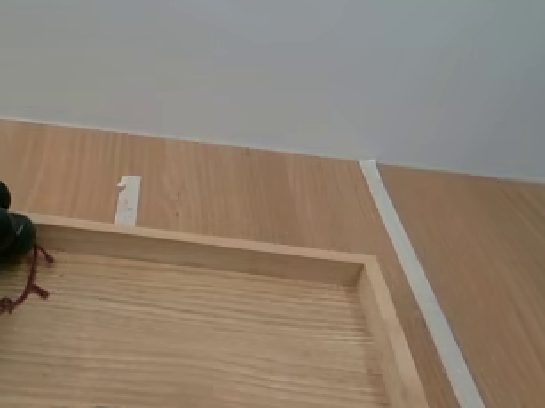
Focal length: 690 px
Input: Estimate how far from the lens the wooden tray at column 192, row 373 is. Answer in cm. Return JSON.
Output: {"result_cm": 28.6}
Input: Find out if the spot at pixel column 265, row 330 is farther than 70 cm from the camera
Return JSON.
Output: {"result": false}
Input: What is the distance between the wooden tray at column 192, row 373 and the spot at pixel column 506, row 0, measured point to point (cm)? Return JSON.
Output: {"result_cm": 31.6}
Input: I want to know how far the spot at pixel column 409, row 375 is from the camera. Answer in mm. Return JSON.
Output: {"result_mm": 292}
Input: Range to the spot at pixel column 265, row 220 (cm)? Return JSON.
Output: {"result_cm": 41.5}
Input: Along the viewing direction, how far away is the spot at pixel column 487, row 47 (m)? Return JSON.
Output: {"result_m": 0.474}
